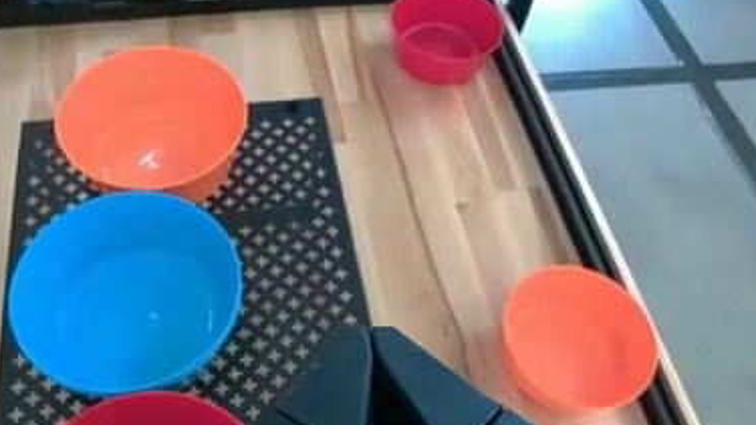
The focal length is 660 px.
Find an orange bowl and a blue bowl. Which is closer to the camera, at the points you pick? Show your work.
Orange bowl: pixel (152, 113), depth ≈ 46.4 cm
Blue bowl: pixel (126, 282), depth ≈ 38.7 cm
Compare the depths: 38.7 < 46.4
Closer to the camera: blue bowl
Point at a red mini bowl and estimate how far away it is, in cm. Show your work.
Pixel: (448, 23)
Edges: (394, 34), (502, 34)
Apparent size = 502 − 394 = 108 px
Actual size ≈ 11.7 cm
Depth = focal length × actual size / apparent size = 660 × 11.7 / 108 = 71.5 cm
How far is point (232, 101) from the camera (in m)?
0.426
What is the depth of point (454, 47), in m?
0.732
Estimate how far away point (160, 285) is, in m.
0.386
